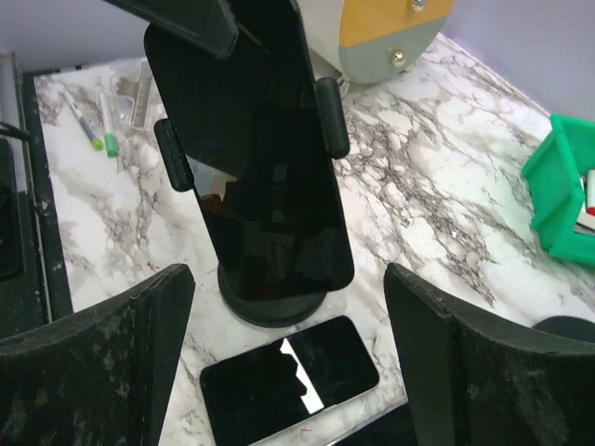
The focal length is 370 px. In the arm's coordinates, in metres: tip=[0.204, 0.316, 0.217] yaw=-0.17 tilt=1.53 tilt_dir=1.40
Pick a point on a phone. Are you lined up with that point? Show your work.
Phone: at (263, 390)
Spot straight below the gripper: (268, 390)
Offset right in the picture ≈ -0.003 m
Offset up in the picture ≈ 0.000 m
Picture right, in the arm's axes = (cos(yaw), sin(yaw)) = (cos(-0.17), sin(-0.17)) = (0.986, -0.169)
Picture up, in the arm's axes = (-sin(yaw), cos(yaw)) = (0.169, 0.986)
Move = offset right × picture right + offset up × picture up = -0.003 × (0.986, -0.169) + 0.000 × (0.169, 0.986) = (-0.003, 0.001) m
Goal = tip + move = (0.204, 0.316) + (-0.003, 0.001) = (0.201, 0.317) m
Length of the move = √((-0.003)² + 0.001²) = 0.003 m
Lined up (within 0.02 m)? 0.003 < 0.02, so yes
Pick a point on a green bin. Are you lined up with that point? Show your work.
Green bin: at (564, 157)
Spot straight below the gripper: (268, 390)
Offset right in the picture ≈ 0.316 m
Offset up in the picture ≈ 0.231 m
Picture right, in the arm's axes = (cos(yaw), sin(yaw)) = (cos(-0.17), sin(-0.17)) = (0.986, -0.169)
Picture up, in the arm's axes = (-sin(yaw), cos(yaw)) = (0.169, 0.986)
Move = offset right × picture right + offset up × picture up = 0.316 × (0.986, -0.169) + 0.231 × (0.169, 0.986) = (0.351, 0.174) m
Goal = tip + move = (0.204, 0.316) + (0.351, 0.174) = (0.555, 0.490) m
Length of the move = √(0.351² + 0.174²) = 0.392 m
Lined up (within 0.02 m)? 0.392 ≥ 0.02, so no
